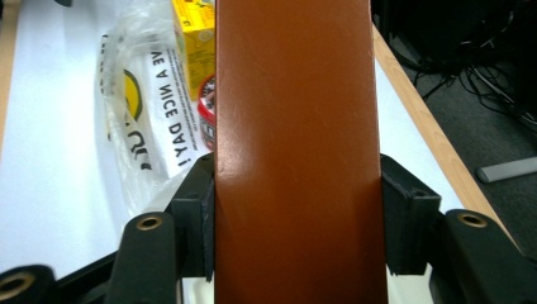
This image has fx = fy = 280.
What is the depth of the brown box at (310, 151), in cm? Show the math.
Actual span ≈ 4.8 cm
Endpoints: (215, 151), (378, 151)
Span in the image = 378 − 215 = 163 px
Distance = focal length × actual span ÷ span in the image = 280 × 4.8 ÷ 163 = 8.2 cm
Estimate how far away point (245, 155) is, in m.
0.080
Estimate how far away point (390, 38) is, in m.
1.493
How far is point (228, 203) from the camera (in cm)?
7.9
